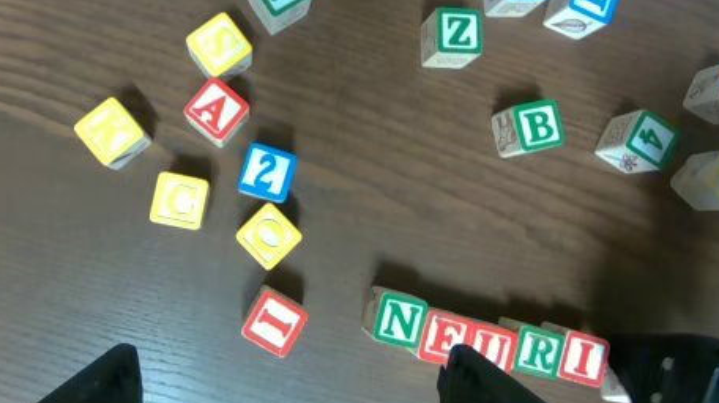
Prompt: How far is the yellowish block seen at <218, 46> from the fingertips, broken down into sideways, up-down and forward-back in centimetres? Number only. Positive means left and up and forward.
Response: +4.2, +1.6, +24.7

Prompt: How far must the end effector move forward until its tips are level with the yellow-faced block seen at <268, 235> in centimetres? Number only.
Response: 19.3

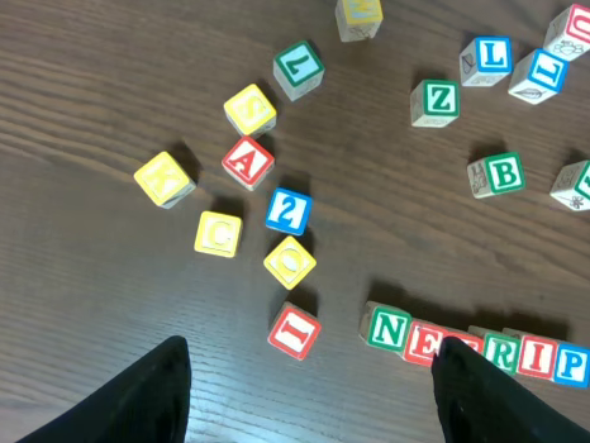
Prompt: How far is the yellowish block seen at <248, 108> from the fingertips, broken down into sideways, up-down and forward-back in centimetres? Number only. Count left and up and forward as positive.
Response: +4.6, +0.8, +24.6

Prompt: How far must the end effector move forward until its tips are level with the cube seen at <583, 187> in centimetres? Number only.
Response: 24.0

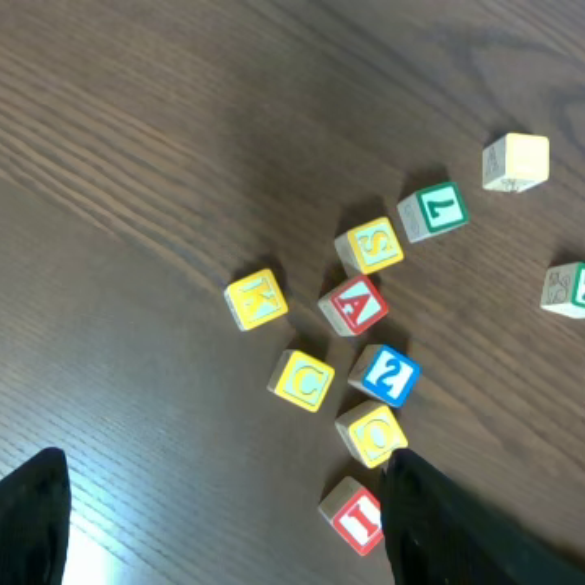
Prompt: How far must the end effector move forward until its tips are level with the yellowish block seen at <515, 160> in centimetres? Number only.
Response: 28.5

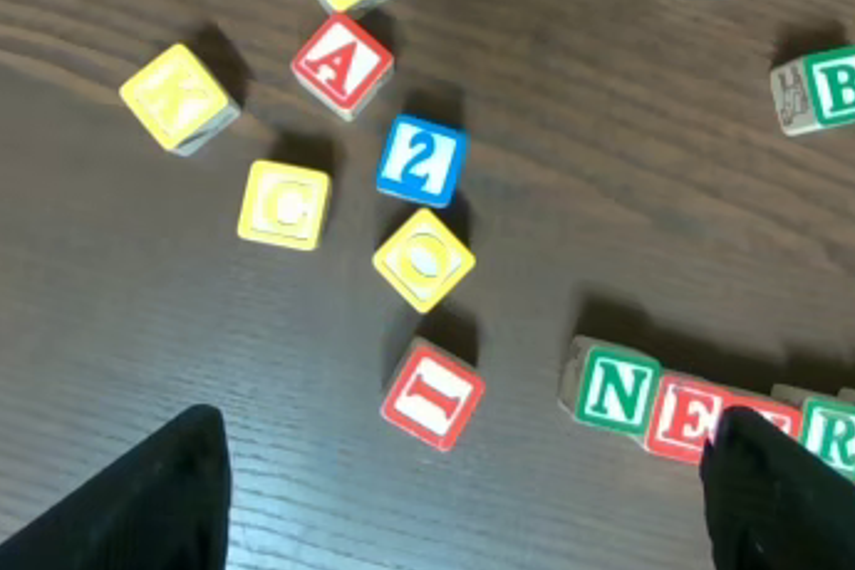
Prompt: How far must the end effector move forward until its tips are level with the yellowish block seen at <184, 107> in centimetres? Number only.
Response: 21.3

